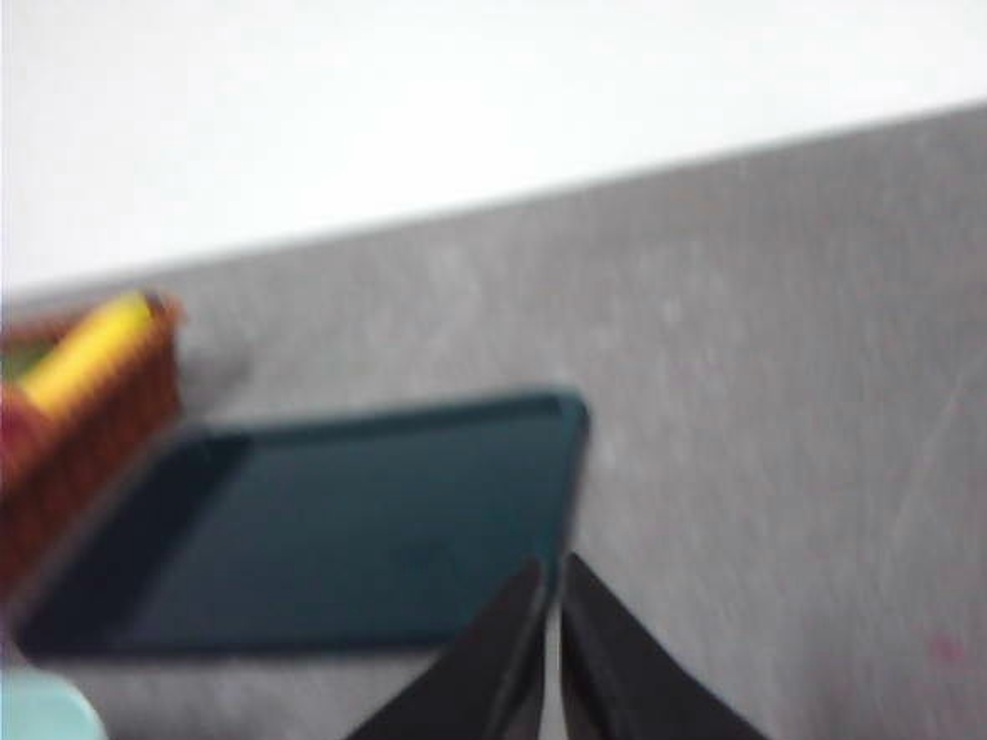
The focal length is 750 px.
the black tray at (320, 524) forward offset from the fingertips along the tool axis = 21.8 centimeters
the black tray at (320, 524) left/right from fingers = left by 11.2 centimeters
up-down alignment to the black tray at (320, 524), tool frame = down by 11.9 centimeters
